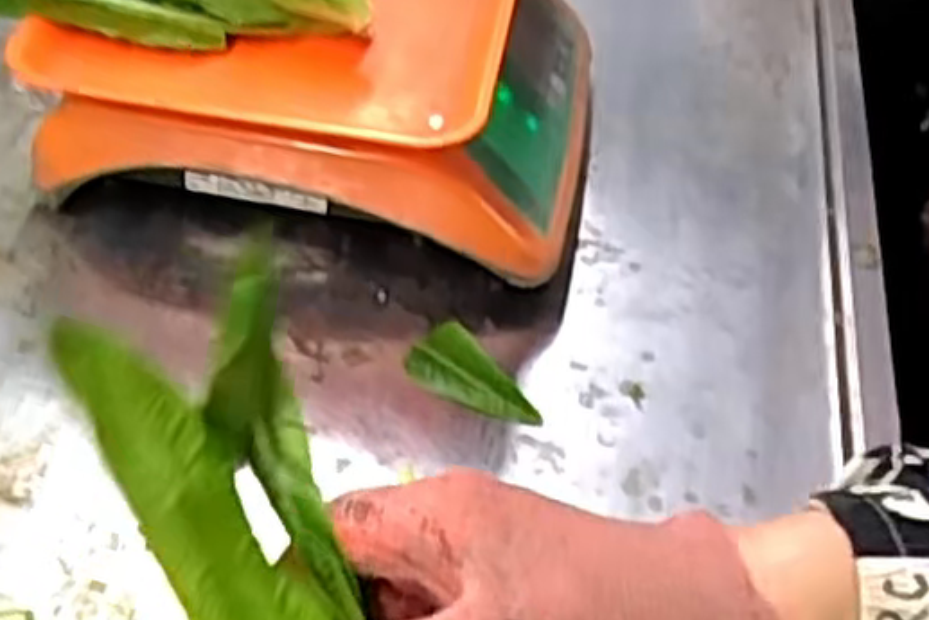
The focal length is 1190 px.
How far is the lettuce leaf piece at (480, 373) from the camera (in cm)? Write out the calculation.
Edges: (437, 324), (538, 426)
Actual span ~ 7.0 cm
Span in the image = sqrt((538 - 437)**2 + (426 - 324)**2) = 144 px
Depth = focal length * actual span / span in the image = 1190 * 7.0 / 144 = 57.8 cm
